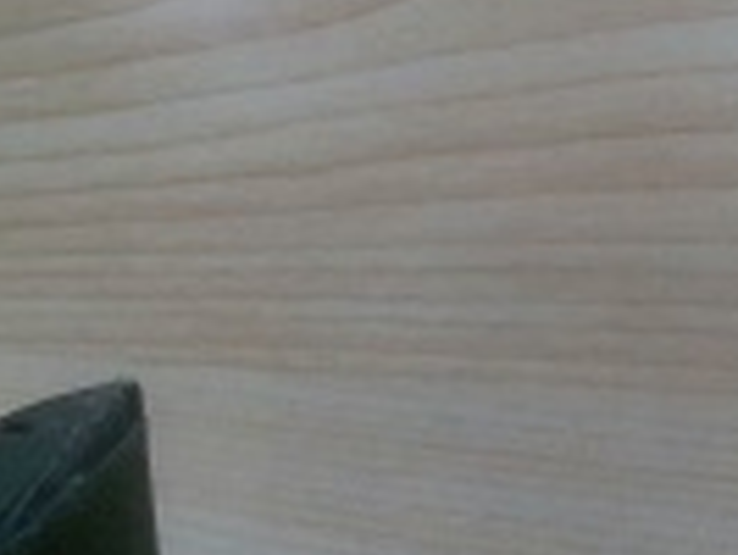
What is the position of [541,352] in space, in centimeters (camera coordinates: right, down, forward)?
(2.0, 0.9, 13.8)

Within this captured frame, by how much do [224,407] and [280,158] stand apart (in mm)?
42

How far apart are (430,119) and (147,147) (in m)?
0.04

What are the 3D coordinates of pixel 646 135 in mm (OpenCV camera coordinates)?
(36, -18, 156)

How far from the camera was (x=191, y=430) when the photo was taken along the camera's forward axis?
5.75 inches

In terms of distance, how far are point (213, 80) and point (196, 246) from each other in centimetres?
3.4

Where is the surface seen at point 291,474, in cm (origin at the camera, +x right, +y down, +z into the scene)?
(-0.8, 2.2, 13.7)

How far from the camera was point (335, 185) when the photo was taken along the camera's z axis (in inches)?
6.56

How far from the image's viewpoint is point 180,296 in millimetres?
161

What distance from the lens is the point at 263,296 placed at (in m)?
0.16

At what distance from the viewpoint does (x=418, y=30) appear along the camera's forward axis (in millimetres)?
183

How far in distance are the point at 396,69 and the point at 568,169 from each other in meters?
0.04

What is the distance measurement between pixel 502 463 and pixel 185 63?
0.303 feet

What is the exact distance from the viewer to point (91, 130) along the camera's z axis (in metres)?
0.19

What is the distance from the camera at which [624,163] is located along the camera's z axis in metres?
0.15

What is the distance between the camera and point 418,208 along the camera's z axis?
0.16 meters

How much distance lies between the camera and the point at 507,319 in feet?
0.47
